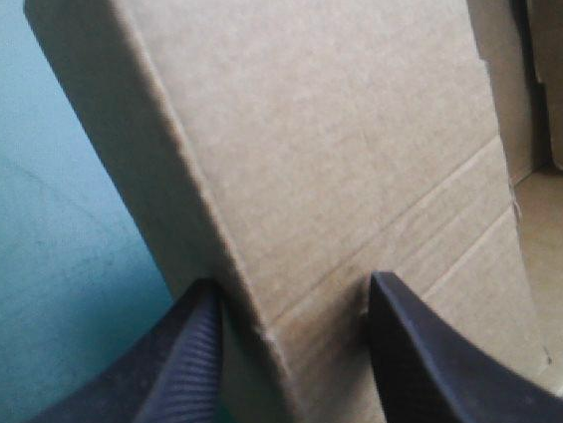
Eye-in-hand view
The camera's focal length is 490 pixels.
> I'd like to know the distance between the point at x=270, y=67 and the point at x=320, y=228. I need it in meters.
0.039 m.
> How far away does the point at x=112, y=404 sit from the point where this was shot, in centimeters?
7.1 cm.
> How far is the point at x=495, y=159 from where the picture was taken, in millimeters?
159 mm.
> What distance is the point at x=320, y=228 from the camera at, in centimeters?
11.6 cm.
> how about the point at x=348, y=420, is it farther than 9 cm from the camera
Yes.
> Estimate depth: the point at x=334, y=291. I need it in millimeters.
120 mm.
